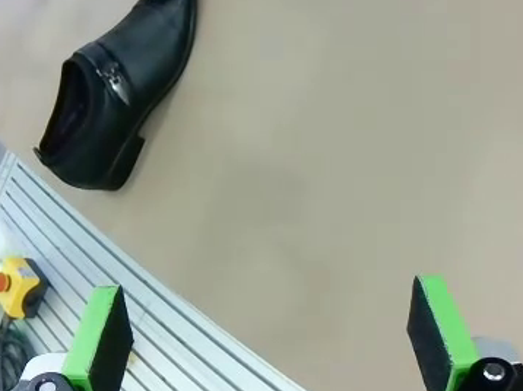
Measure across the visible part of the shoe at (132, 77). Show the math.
Physical size ≈ 10.5 cm
Edges: (79, 50), (166, 94)
Size in pixels = √((166 - 79)² + (94 - 50)²) = 97 px
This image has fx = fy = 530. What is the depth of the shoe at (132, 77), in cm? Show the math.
Depth = focal length × physical size / size in pixels = 530 × 10.5 / 97 = 57.4 cm
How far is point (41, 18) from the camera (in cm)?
79.6
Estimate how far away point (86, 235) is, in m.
0.802
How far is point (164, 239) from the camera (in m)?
0.524
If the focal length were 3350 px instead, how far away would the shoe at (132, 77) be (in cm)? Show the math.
Depth = focal length × physical size / size in pixels = 3350 × 10.5 / 97 = 362.6 cm
